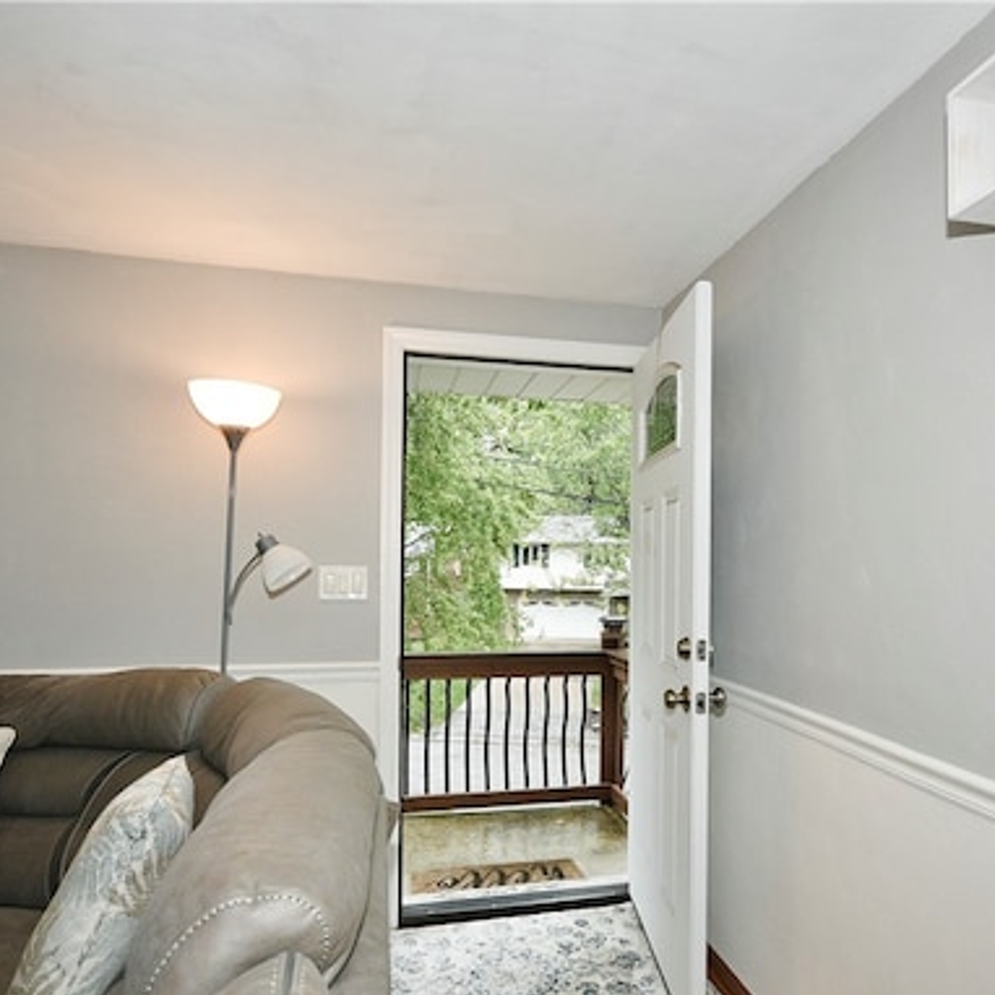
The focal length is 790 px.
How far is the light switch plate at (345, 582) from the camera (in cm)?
284.4
